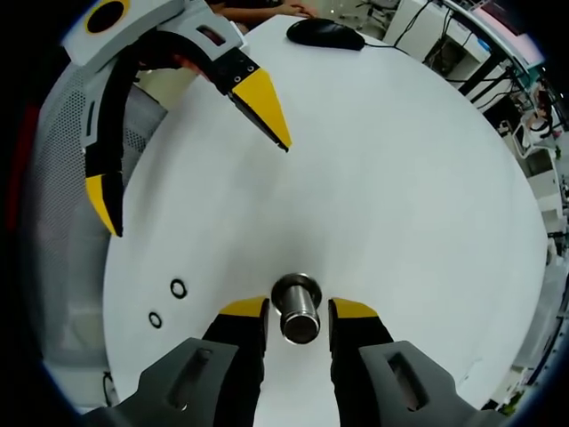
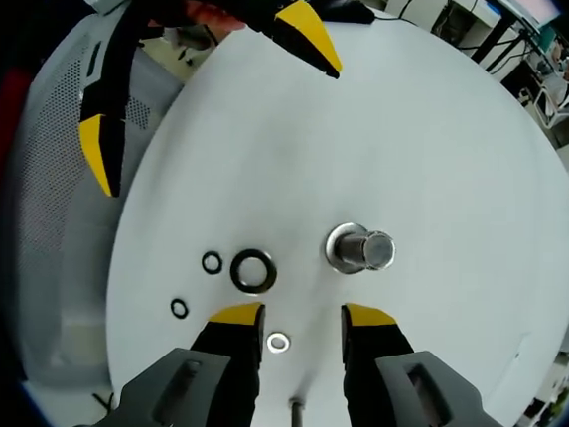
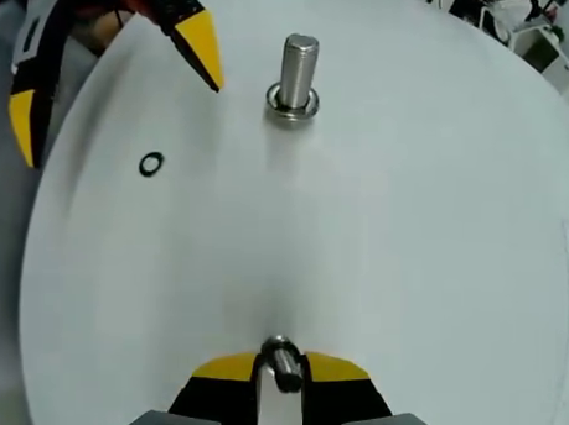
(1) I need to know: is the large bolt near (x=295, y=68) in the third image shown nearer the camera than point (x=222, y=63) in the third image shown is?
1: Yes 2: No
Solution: 1
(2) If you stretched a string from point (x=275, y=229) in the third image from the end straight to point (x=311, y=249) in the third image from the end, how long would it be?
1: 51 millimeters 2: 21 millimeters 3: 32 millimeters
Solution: 3
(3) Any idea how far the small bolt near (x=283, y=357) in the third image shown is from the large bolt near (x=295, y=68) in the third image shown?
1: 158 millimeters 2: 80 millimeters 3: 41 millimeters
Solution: 1
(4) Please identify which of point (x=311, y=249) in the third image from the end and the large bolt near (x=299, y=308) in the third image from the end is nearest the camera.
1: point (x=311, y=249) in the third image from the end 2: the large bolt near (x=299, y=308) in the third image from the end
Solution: 2
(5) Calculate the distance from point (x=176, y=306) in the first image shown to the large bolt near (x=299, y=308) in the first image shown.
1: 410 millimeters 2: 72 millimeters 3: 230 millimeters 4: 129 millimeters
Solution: 4
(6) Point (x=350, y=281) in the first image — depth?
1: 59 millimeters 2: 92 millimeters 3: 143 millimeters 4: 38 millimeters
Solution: 3
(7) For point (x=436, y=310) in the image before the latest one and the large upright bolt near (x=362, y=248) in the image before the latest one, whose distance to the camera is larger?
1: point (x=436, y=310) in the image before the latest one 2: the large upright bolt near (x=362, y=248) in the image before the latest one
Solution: 1
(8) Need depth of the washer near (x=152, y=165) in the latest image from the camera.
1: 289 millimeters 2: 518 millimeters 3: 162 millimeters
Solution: 3
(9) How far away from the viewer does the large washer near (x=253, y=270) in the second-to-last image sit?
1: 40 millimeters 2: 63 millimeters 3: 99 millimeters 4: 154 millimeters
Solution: 4
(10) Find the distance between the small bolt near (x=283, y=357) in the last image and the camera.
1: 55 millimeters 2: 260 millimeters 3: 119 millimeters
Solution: 3
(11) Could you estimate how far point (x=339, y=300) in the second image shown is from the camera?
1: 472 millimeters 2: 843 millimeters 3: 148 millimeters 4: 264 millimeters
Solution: 3
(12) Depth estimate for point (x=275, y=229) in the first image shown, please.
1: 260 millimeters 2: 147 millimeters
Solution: 2
